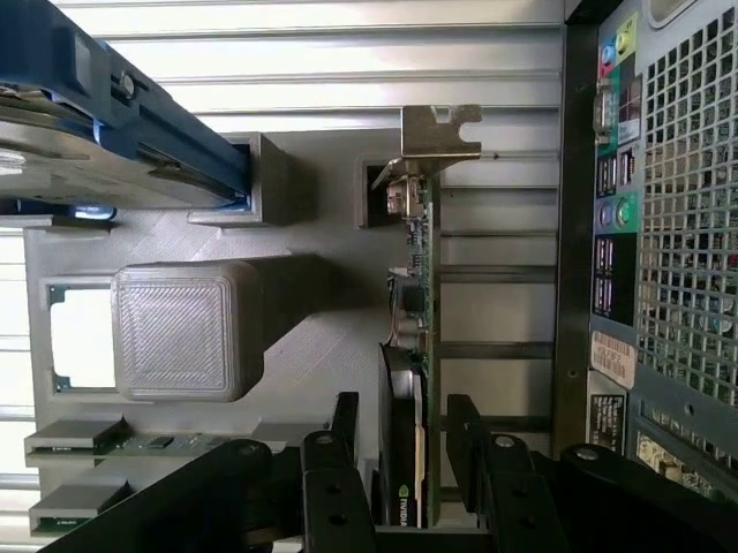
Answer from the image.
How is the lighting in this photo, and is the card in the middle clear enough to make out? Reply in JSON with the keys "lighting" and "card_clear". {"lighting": "bright, with washed-out highlights on the left and dark shadows on the fixture", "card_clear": true}
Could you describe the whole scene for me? Seen from above, a black gripper reaches in from the bottom around an upright circuit card with a metal bracket at its far end. A grey fixture with raised blocks and a blue-framed part sits on the left, over a ribbed silvery surface. On the right is a computer case with coloured ports and a mesh panel.
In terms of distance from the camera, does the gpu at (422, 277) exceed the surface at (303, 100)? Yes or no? no
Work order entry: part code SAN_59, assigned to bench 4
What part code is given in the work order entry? The part code is SAN_59.
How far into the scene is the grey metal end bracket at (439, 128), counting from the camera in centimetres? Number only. 11.0
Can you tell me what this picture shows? A black robot gripper is around an NVIDIA-branded graphics card standing on edge above a grey fixture, with a computer case beside it.
